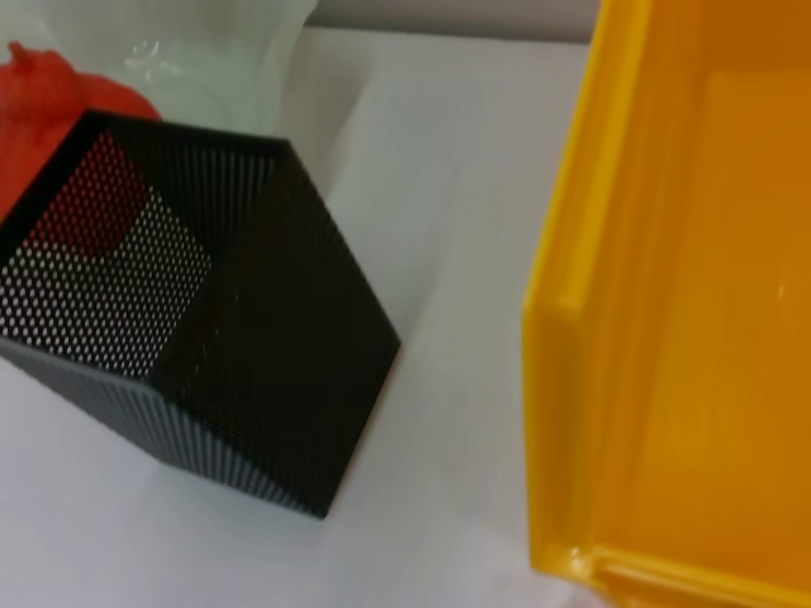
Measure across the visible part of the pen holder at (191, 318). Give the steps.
Real size ≈ 12.3 cm
Opposite edges: (11, 209), (388, 372)
Apparent size = √((388 − 11)² + (372 − 209)²) = 411 px
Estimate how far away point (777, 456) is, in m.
0.227
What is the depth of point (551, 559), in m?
0.177
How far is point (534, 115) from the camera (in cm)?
32.4
